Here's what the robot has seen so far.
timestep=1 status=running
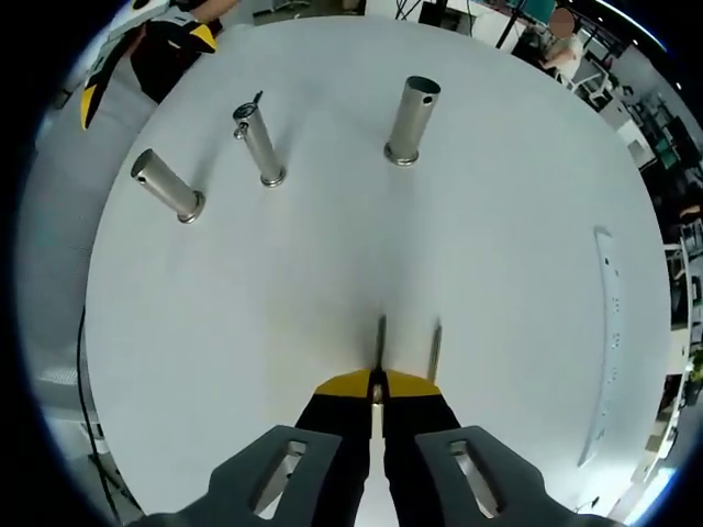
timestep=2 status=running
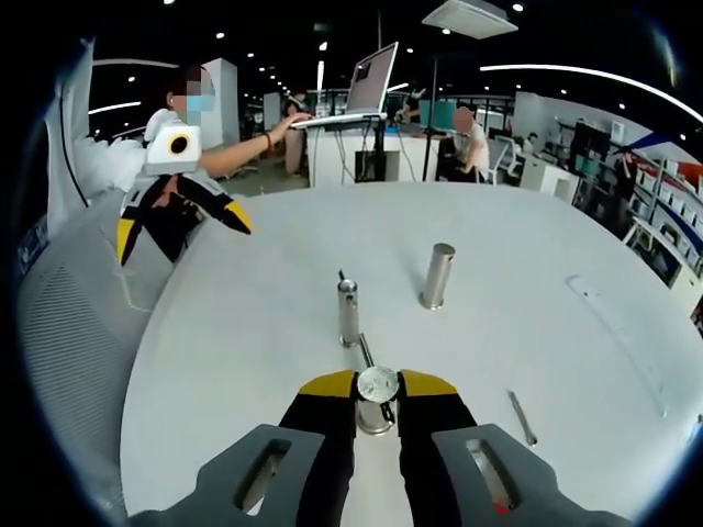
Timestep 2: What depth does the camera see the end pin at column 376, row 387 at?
9.6 cm
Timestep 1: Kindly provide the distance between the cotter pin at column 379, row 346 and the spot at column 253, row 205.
12.0 cm
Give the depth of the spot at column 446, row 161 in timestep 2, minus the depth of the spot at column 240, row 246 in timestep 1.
185.4 cm
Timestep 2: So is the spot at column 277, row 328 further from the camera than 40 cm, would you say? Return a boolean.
false
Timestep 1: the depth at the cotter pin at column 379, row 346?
12.7 cm
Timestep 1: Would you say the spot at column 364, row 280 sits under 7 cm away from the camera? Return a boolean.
false
